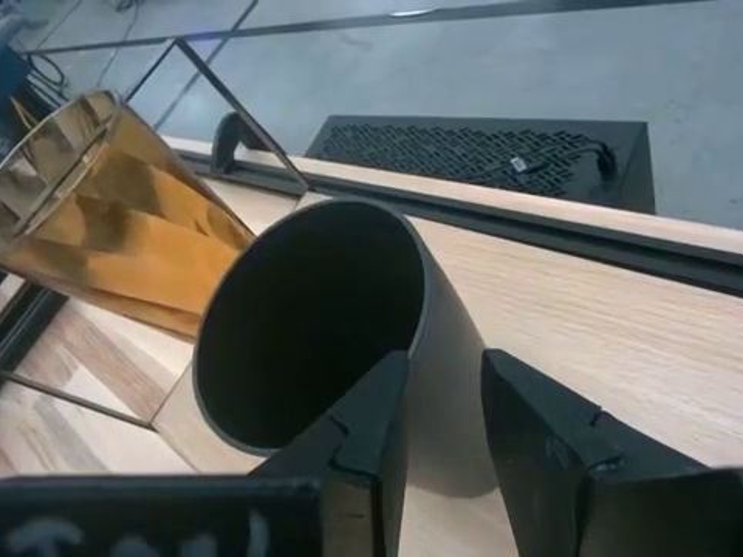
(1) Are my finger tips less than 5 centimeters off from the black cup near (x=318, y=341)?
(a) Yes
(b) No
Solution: b
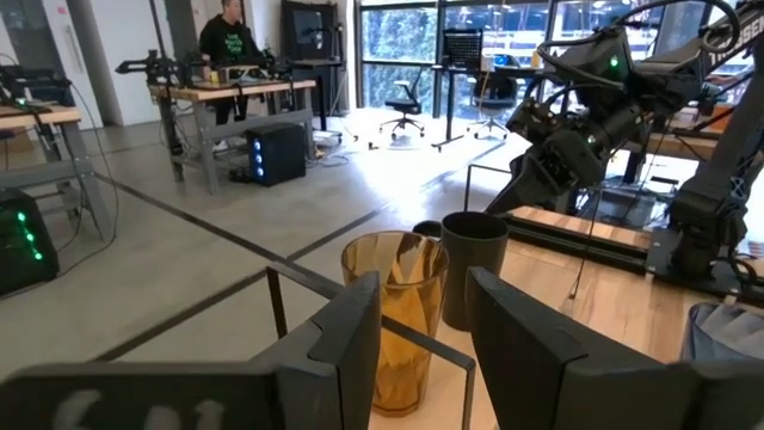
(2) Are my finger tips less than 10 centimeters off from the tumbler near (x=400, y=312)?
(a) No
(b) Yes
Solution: a
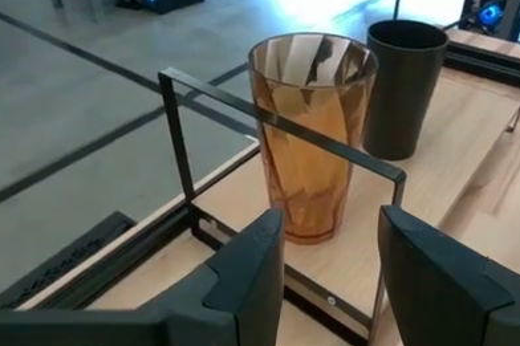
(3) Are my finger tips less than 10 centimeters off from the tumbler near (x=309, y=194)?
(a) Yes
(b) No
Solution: b
